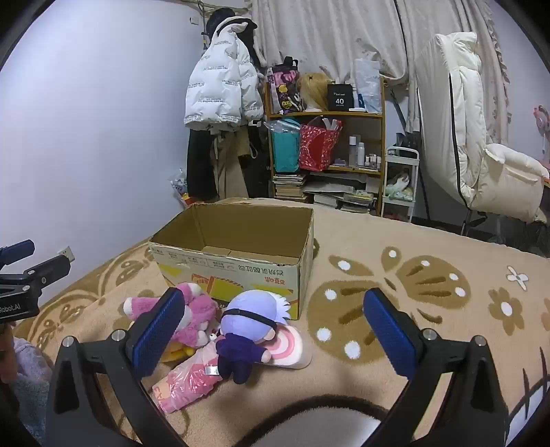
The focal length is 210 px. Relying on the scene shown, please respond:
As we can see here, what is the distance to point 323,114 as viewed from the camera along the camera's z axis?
1.04m

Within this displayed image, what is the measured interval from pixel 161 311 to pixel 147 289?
35.3 centimetres

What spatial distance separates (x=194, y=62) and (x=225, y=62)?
596 millimetres

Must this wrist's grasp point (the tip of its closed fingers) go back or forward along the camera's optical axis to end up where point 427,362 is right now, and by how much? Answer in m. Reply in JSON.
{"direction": "back", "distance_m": 0.082}

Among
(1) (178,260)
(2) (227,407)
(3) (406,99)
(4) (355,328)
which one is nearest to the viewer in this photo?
(2) (227,407)

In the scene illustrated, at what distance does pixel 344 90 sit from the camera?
37.43 inches

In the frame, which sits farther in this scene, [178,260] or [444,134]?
[444,134]

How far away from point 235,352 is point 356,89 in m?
1.28

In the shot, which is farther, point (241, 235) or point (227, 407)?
point (241, 235)

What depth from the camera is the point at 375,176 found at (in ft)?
3.66

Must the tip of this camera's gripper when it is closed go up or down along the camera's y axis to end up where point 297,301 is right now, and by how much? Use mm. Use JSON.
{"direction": "down", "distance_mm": 60}

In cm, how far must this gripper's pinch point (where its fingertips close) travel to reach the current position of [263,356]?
9.7

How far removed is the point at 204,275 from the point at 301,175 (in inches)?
42.54

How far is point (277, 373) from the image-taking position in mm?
217

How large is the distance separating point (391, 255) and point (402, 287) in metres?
0.10

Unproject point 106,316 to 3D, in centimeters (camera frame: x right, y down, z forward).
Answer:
(-30.9, 16.3, 27.4)

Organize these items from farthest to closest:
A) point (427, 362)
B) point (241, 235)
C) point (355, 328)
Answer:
point (241, 235), point (355, 328), point (427, 362)

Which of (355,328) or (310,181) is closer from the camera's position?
(355,328)

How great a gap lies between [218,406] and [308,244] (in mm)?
246

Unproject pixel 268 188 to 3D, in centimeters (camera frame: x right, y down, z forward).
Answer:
(-4.0, -27.1, 145.3)

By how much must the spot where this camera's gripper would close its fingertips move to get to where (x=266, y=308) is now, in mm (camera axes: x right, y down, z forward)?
(-9, 45, 77)

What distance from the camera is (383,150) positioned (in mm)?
970

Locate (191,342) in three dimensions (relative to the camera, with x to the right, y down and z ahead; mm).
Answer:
(-96, 132, 206)

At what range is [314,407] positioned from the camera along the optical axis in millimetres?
171

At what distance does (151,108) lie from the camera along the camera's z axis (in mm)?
1036

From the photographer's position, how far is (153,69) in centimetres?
93.7

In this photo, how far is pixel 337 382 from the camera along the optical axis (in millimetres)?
196
